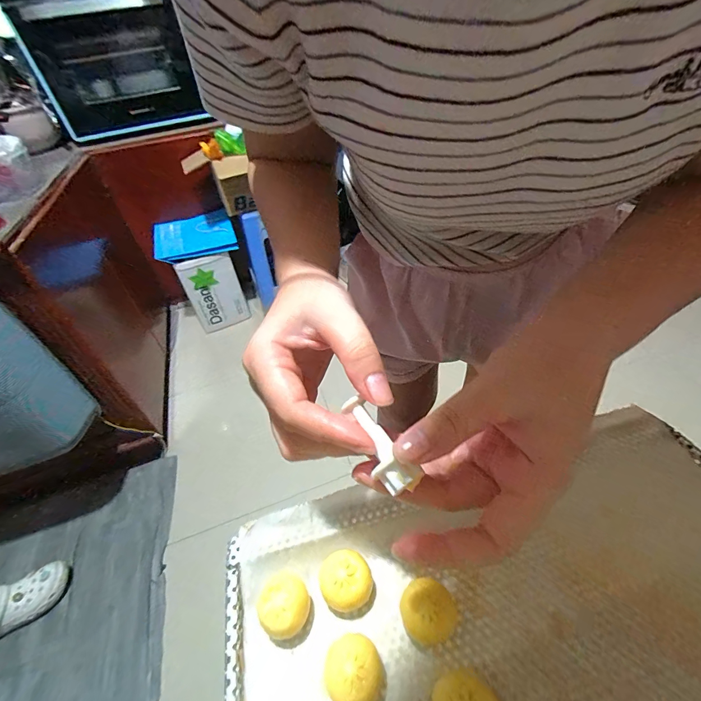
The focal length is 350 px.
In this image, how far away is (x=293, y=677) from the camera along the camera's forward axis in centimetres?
18.1

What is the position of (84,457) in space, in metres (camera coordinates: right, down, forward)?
(-0.818, 0.329, 1.090)

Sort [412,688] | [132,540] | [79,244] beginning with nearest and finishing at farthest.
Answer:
[412,688]
[132,540]
[79,244]

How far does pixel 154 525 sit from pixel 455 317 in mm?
1112

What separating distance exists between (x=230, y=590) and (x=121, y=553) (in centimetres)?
109.8

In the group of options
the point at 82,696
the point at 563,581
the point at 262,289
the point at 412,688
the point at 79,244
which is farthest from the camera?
the point at 262,289

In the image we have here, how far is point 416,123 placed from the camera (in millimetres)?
209

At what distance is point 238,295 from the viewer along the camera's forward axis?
5.633 ft

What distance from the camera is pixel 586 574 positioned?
0.644 feet

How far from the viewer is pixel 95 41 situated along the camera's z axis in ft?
4.218

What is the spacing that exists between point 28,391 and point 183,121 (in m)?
1.381

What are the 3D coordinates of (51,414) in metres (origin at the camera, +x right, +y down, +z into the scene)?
(-0.798, 0.170, 0.946)

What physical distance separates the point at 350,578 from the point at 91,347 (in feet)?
5.130

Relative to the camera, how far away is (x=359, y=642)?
0.564 ft

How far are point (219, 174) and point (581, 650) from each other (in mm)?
1480

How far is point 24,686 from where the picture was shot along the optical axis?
0.827m

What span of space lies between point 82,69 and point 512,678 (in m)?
1.923

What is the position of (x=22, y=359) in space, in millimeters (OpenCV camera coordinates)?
(-797, 22, 860)

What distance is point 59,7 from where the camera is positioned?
1.137 meters

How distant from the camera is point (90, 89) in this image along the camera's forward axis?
131.7cm

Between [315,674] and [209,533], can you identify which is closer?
[315,674]
